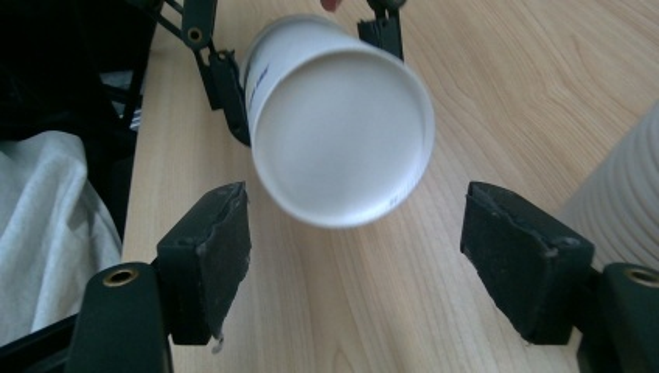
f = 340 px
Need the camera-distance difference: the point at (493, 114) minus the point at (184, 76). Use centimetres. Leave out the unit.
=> -8.1
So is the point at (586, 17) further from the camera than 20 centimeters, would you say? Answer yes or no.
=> Yes
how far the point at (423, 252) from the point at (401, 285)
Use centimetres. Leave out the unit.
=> 2.2
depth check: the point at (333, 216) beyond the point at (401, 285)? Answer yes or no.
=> No
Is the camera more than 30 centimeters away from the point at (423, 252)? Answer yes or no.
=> No
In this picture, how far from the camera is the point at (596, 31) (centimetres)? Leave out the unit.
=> 25.5
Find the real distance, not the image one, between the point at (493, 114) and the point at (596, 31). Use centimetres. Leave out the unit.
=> 11.6
